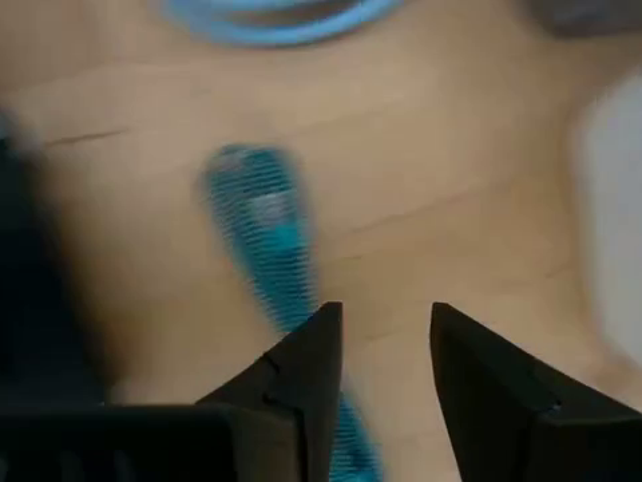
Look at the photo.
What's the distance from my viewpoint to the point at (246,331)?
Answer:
about 183 mm
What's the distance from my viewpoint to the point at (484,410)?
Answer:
about 71 mm
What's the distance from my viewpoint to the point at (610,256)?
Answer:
about 179 mm
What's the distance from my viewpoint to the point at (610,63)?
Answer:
about 188 mm
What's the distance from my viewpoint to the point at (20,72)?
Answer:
about 173 mm
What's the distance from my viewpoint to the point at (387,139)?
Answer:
about 183 mm
